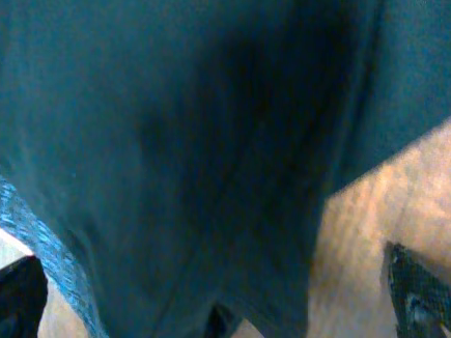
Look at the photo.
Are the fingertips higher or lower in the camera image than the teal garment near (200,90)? In the camera image, the fingertips appear lower than the teal garment near (200,90).
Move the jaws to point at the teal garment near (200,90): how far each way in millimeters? Move 2 millimetres to the left and 43 millimetres up to align with the teal garment near (200,90).
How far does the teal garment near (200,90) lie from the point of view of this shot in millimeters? 110 millimetres from the camera.
